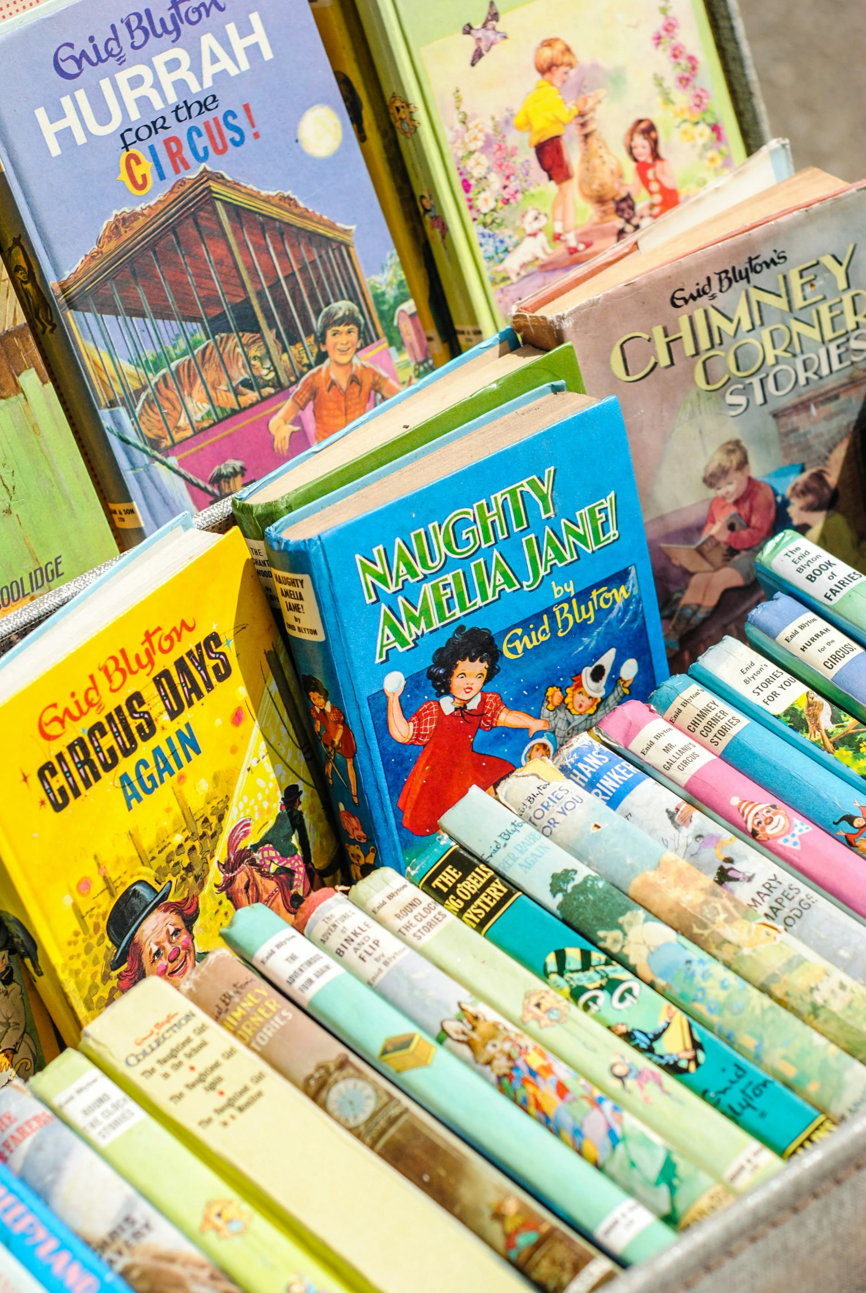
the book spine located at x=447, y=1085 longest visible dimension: 175mm
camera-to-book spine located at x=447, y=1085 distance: 569mm
